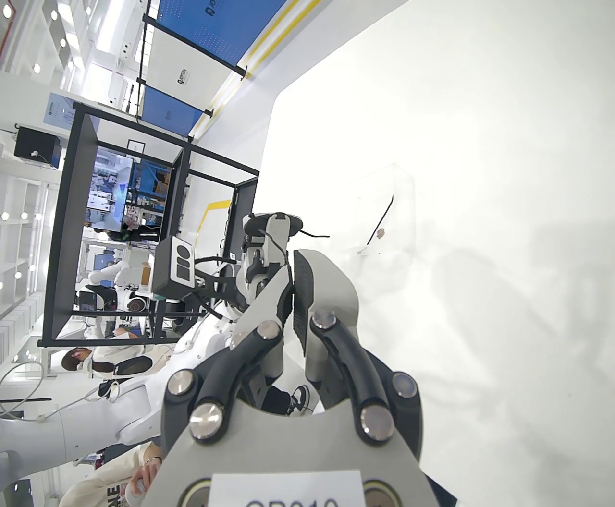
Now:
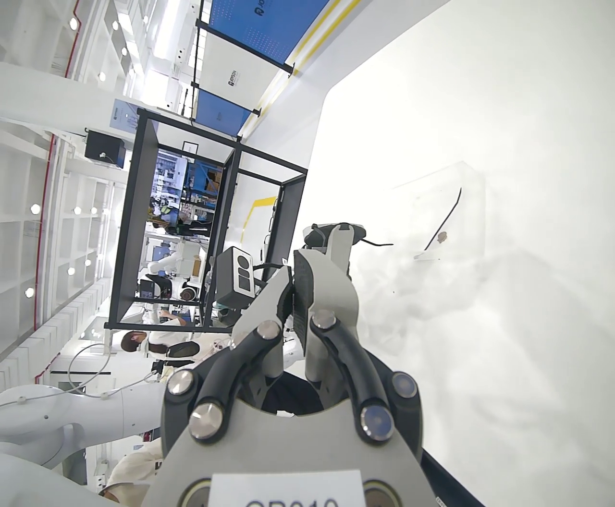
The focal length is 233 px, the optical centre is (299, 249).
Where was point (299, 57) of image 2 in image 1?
[251, 60]
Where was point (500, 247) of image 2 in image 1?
[429, 241]
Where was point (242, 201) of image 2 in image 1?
[195, 204]
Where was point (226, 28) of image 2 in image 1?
[175, 25]
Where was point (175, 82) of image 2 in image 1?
[119, 77]
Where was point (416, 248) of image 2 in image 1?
[359, 243]
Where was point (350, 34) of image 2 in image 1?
[303, 41]
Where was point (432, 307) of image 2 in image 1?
[374, 298]
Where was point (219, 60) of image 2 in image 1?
[168, 57]
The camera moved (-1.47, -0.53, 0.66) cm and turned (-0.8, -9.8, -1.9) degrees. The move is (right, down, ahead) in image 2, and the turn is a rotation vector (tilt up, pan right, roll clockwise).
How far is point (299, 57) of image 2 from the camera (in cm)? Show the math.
Match in image 1: (251, 60)
Lens distortion: too large to triangulate
Depth ≈ 263.1 cm
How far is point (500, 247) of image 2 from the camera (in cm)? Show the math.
Match in image 1: (429, 241)
Lens distortion: too large to triangulate
Depth ≈ 22.1 cm
